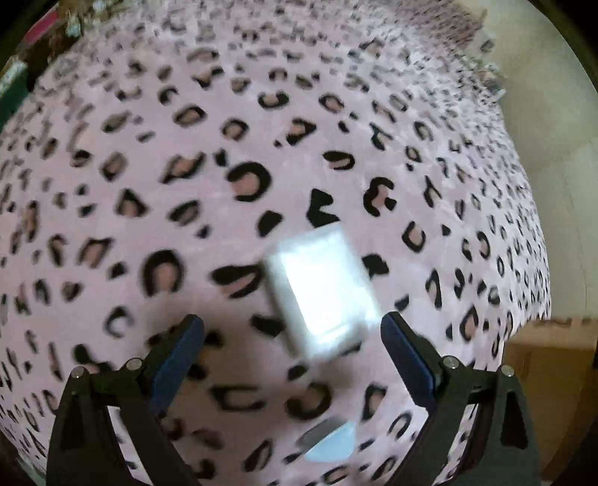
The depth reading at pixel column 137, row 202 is 6.0 inches.
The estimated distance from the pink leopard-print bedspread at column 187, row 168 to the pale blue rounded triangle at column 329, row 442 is 9.6 inches.
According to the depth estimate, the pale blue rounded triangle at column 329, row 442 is 4.9 inches from the camera.
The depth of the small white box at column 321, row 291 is 5.3 inches.
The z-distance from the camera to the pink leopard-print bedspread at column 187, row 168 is 6.6 inches.
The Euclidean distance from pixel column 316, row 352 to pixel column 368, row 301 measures 1.8 inches.
